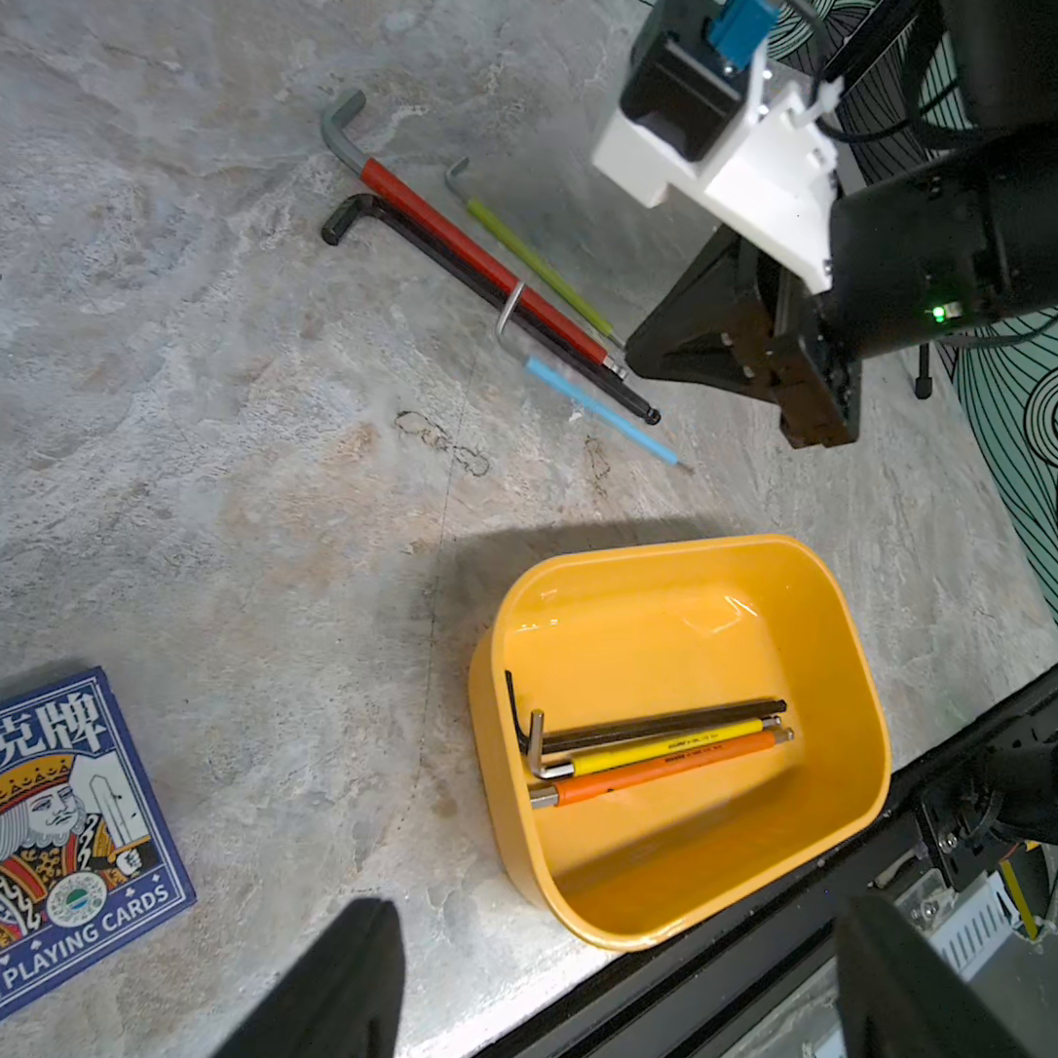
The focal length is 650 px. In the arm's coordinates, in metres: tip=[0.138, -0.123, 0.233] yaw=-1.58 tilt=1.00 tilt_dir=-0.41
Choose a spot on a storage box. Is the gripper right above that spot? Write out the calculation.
Storage box: pixel (692, 624)
Where the gripper would land: (332, 889)
Error right in the picture: about 0.193 m
Error up in the picture: about 0.140 m
Picture right, in the arm's axes = (cos(yaw), sin(yaw)) = (cos(-1.58), sin(-1.58)) = (-0.009, -1.000)
Picture up, in the arm's axes = (-sin(yaw), cos(yaw)) = (1.000, -0.009)
Move = error right * picture right + error up * picture up = 0.193 * (-0.009, -1.000) + 0.140 * (1.000, -0.009) = (0.138, -0.194) m
New position = tip + move = (0.138, -0.123) + (0.138, -0.194) = (0.276, -0.317) m
Distance to move = sqrt(0.138^2 + (-0.194)^2) = 0.238 m
Lined up (within 0.02 m)? 0.238 >= 0.02, so no
